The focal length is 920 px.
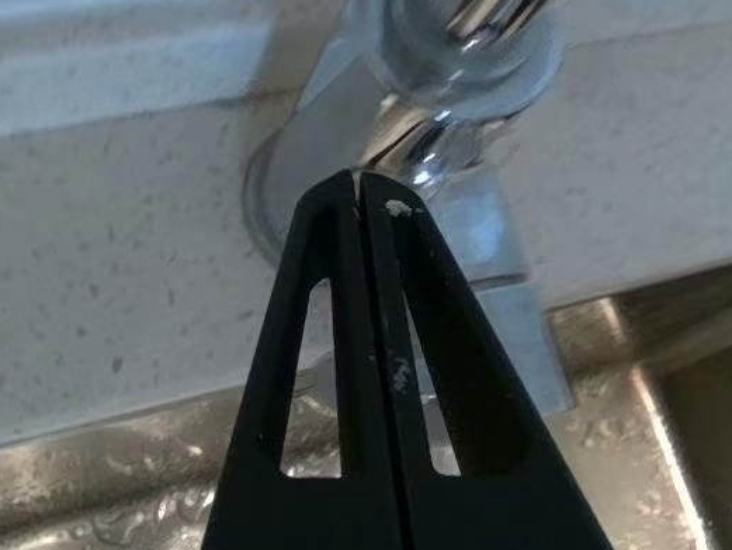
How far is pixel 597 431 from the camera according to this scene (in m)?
0.52

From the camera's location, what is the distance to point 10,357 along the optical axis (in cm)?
26.4

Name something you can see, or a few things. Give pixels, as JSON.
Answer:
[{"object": "lever", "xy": [509, 284]}]

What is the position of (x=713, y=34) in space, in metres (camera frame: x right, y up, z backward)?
(0.141, 0.098, -0.381)

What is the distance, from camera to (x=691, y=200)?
0.35 m

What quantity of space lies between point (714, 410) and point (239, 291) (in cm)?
29.5

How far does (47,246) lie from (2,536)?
0.760 feet

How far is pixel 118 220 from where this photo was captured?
285mm

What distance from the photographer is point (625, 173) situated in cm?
34.4

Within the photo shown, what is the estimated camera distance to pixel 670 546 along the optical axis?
0.50 metres

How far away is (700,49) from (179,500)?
0.32 metres

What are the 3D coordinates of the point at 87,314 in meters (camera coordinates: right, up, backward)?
(-0.085, -0.012, -0.274)

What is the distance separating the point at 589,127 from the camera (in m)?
0.35

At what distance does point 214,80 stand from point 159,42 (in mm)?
29

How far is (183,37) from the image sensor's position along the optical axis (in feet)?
0.88
